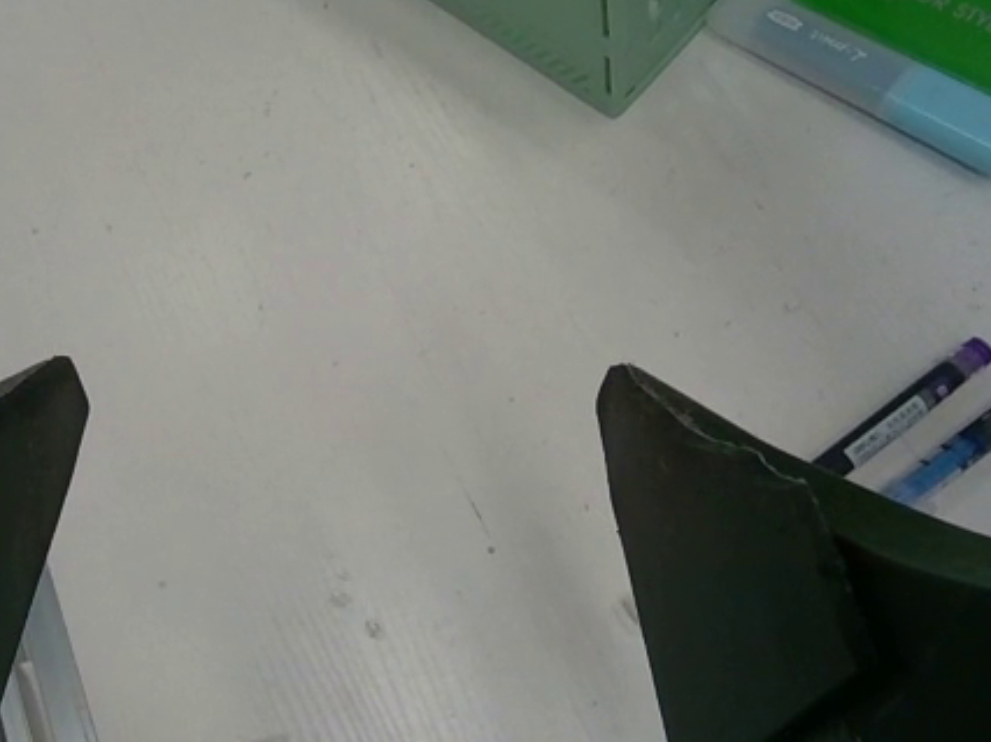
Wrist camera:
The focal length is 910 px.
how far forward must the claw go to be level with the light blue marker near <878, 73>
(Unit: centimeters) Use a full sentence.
The remaining forward travel before the fingers are even with the light blue marker near <878, 73> is 18.0 centimeters.
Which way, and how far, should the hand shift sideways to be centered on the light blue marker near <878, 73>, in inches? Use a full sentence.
In the left-right direction, the light blue marker near <878, 73> is displaced from the claw by 7.2 inches to the right.
